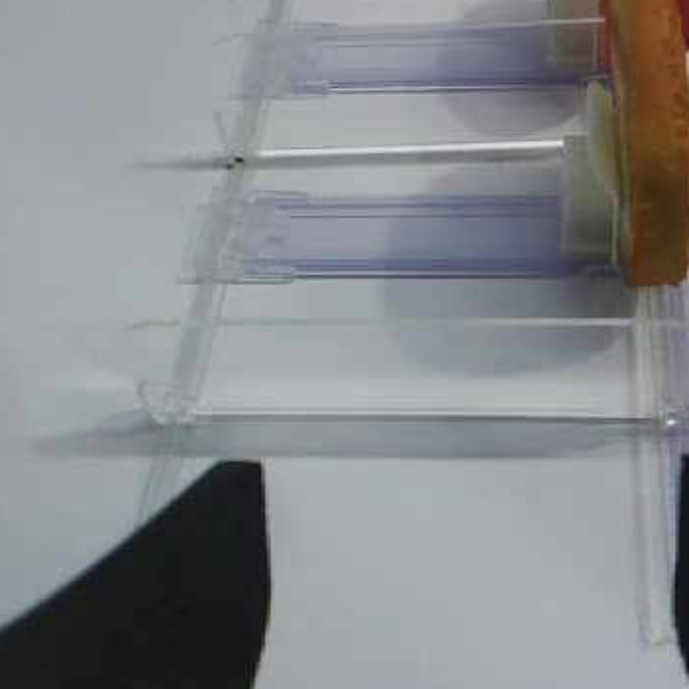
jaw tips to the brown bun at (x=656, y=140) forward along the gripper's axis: 6.1 inches
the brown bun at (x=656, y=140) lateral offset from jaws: Right: 2.1 inches
